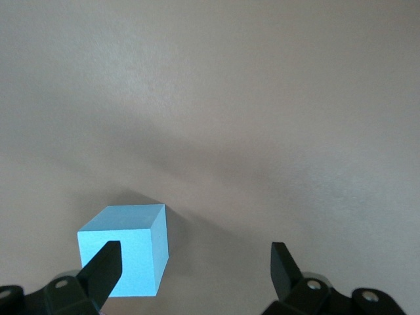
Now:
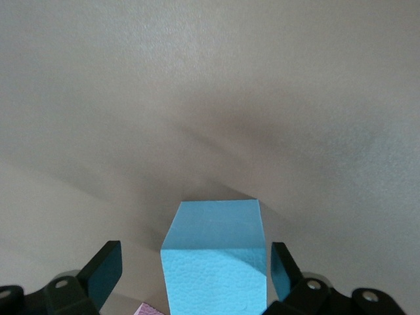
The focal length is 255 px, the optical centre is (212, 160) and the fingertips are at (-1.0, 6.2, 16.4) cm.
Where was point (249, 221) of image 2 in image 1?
[148, 215]
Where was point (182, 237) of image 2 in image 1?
[96, 224]
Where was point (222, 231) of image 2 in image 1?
[126, 221]
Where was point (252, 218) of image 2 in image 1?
[152, 214]
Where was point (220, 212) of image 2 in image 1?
[132, 211]
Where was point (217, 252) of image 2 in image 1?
[117, 232]
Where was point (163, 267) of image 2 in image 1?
[79, 245]
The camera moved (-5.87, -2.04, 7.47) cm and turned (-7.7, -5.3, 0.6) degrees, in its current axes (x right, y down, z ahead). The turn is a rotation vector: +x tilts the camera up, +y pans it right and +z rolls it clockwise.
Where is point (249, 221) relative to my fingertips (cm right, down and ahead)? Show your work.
Same point in image 1: (148, 215)
Lens distortion: small
With the camera's turn undone = (148, 215) rotated by (7.7, 5.3, -0.6) degrees = (174, 180)
Parallax in x = 174 - 249 = -75 px
Pixels from centre = 174 - 212 = -38 px
Depth = (focal length * move right - pixels from centre * move ahead) / parallax = (255 * (-5.87) - (-38) * 7.47) / (-75) = (-1496.85 - (-283.86)) / (-75) = -1212.99 / (-75) = 16.2 cm
Right of the camera = (x - centre x) * depth / focal length = (249 - 212) * 16.2 / 255 = 2.4 cm
Down from the camera = (y - centre y) * depth / focal length = (221 - 160) * 16.2 / 255 = 3.9 cm
Offset = (right, down, depth) - fingertips = (2.4, 3.9, 16.2) - (-1.0, 6.2, 16.4) = (3.4, -2.3, -0.2) cm
Would the fingertips close on that exact spot? no
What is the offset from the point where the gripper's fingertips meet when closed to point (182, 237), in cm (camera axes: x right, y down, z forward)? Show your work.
Same point in image 1: (96, 224)
Lens distortion: small
With the camera's turn undone = (96, 224) rotated by (7.7, 5.3, -0.6) degrees = (126, 188)
Parallax in x = 126 - 182 = -56 px
Pixels from centre = 126 - 212 = -86 px
Depth = (focal length * move right - pixels from centre * move ahead) / parallax = (255 * (-5.87) - (-86) * 7.47) / (-56) = (-1496.85 - (-642.42)) / (-56) = -854.43 / (-56) = 15.3 cm
Right of the camera = (x - centre x) * depth / focal length = (182 - 212) * 15.3 / 255 = -1.8 cm
Down from the camera = (y - centre y) * depth / focal length = (237 - 160) * 15.3 / 255 = 4.6 cm
Offset = (right, down, depth) - fingertips = (-1.8, 4.6, 15.3) - (-1.0, 6.2, 16.4) = (-0.8, -1.6, -1.1) cm
Would the fingertips close on that exact spot? maybe
